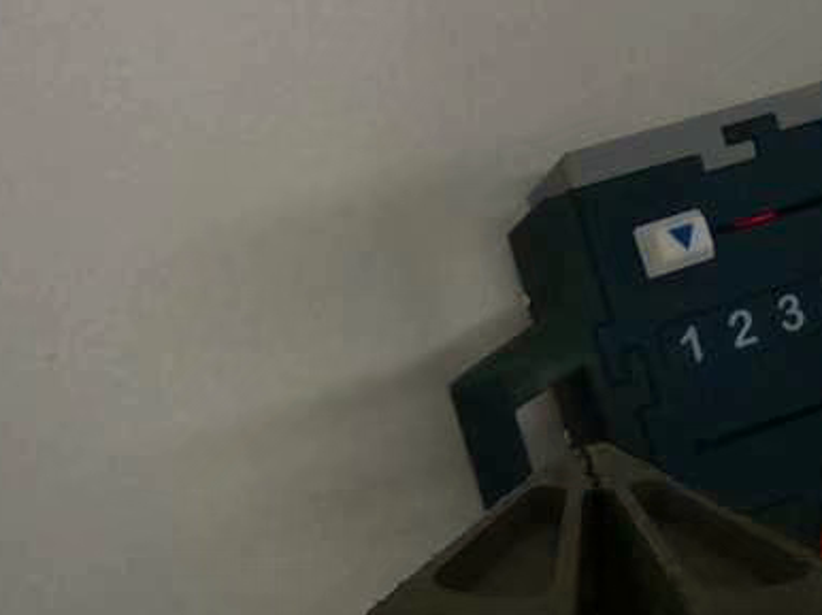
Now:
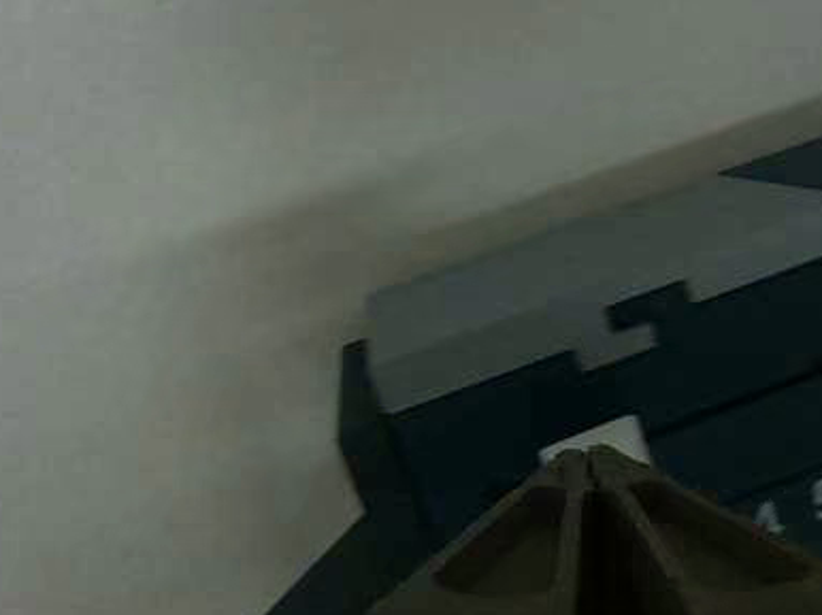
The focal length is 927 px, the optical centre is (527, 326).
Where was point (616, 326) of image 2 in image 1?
[728, 141]
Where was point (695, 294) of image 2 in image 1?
[782, 123]
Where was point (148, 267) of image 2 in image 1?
[366, 174]
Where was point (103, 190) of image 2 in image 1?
[341, 117]
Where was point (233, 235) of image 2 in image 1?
[429, 155]
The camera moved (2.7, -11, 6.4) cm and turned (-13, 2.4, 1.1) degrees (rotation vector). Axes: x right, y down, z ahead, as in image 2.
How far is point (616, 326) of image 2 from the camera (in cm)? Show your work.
Match in image 1: (728, 141)
Lens distortion: small
Without the rotation = (728, 141) rotated by (13, -2.4, -1.1) degrees = (695, -93)
Disparity in y = -93 - 326 = -419 px
Pixels from centre = -93 - 326 = -419 px
Depth = (focal length · move down - pixels from centre · move ahead) / disparity = (927 · (-11) - (-419) · 6.4) / (-419) = (-10197 - (-2681.6)) / (-419) = -7515.4 / (-419) = 17.9 cm
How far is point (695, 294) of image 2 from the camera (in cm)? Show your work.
Match in image 1: (782, 123)
Lens distortion: small
Without the rotation = (782, 123) rotated by (13, -2.4, -1.1) degrees = (753, -115)
Disparity in y = -115 - 294 = -409 px
Pixels from centre = -115 - 326 = -441 px
Depth = (focal length · move down - pixels from centre · move ahead) / disparity = (927 · (-11) - (-441) · 6.4) / (-409) = (-10197 - (-2822.4)) / (-409) = -7374.6 / (-409) = 18.0 cm
